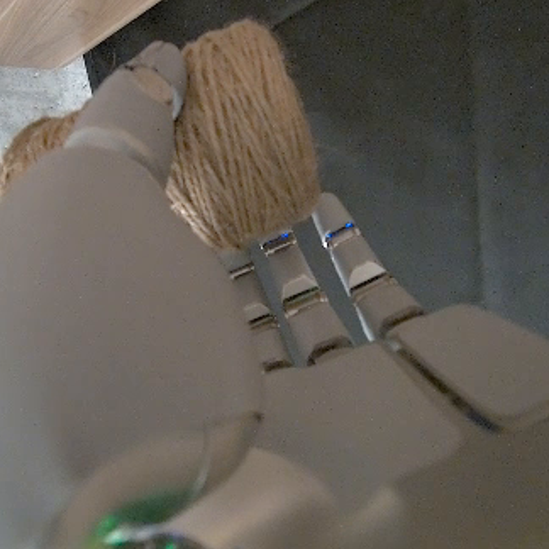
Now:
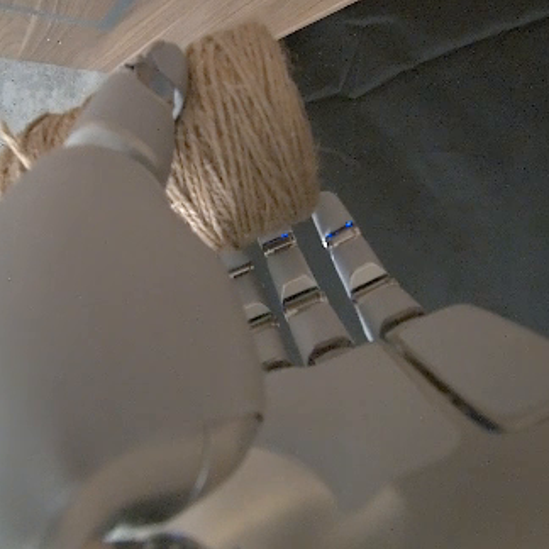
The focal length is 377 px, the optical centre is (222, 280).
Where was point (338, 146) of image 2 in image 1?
hidden
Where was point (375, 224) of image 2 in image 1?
hidden
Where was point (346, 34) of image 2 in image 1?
out of view
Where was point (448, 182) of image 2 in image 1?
[320, 140]
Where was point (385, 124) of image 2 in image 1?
hidden
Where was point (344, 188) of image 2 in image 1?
hidden
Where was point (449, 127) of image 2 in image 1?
[314, 85]
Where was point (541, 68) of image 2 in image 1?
[383, 15]
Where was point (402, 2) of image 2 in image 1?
out of view
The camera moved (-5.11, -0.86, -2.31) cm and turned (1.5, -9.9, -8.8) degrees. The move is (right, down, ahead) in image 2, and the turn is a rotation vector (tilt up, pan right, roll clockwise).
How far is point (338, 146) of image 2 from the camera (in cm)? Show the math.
Match in image 1: hidden, so can't triangulate
Depth by eye: about 55.3 cm
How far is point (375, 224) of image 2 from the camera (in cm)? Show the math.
Match in image 1: hidden, so can't triangulate
Depth by eye: about 51.2 cm
